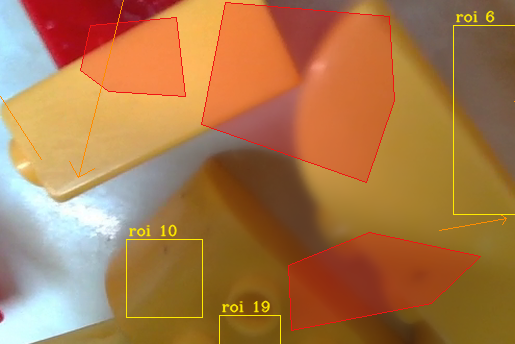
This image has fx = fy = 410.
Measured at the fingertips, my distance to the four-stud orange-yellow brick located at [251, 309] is 0.03 m.
